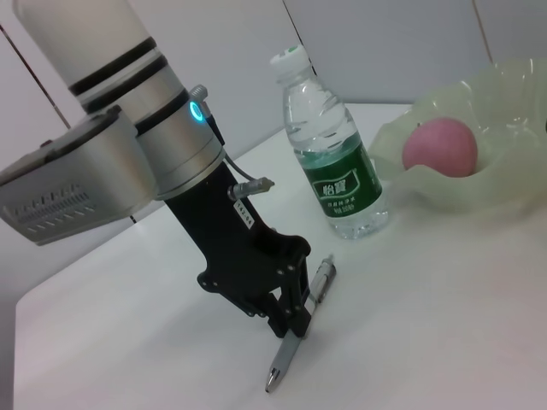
> Note to self: check how much farther the point at column 224, row 315 is from the camera than the point at column 144, row 79. I need it in centimetres. Just the number.
18.8
> How far away does the pen seen at column 287, row 351 sit from the point where this was shot in centimetres? Just the number.
38.2
> distance camera the point at column 130, row 266
I need it in centimetres. Just the number.
68.6
> Could you estimate how far the point at column 453, row 375 is from the camera in centimetres? Just the number.
30.8
> As seen in the photo, which lies farther from the camera: the point at column 198, row 201 or the point at column 362, row 260?
point at column 362, row 260
